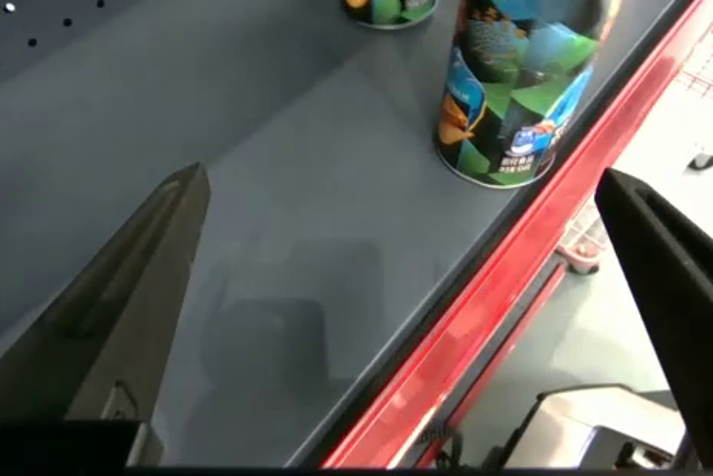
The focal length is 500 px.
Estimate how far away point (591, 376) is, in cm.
110.4
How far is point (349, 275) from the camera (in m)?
0.24
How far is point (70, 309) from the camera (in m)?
0.08
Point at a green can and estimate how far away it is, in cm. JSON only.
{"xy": [539, 10], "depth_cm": 18.2}
